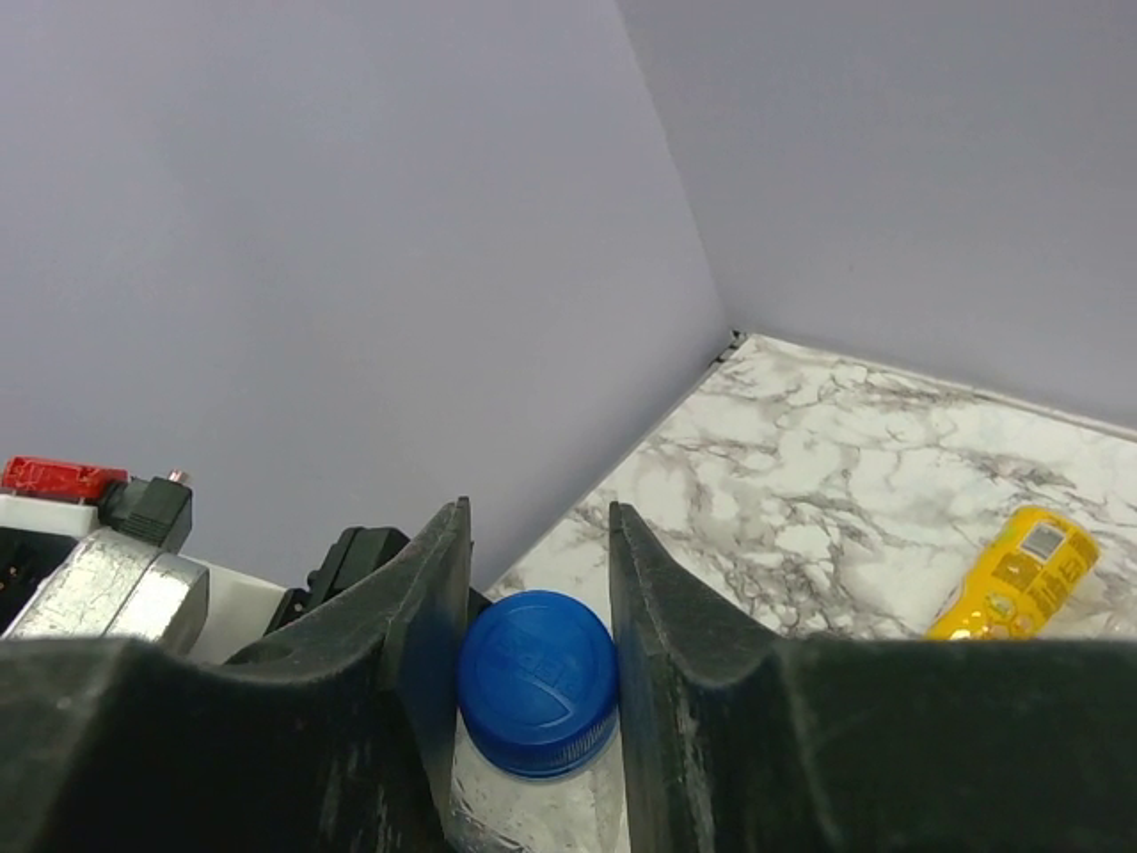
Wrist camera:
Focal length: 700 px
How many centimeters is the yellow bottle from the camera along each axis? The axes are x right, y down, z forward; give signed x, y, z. (35.6, 10.6, 53.4)
